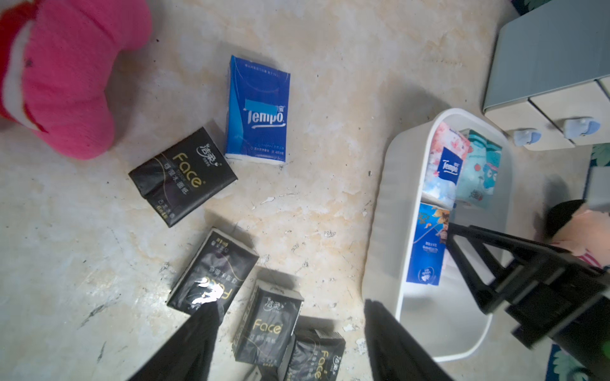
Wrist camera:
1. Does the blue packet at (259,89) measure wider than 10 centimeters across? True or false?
false
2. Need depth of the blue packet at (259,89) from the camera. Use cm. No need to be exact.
17 centimeters
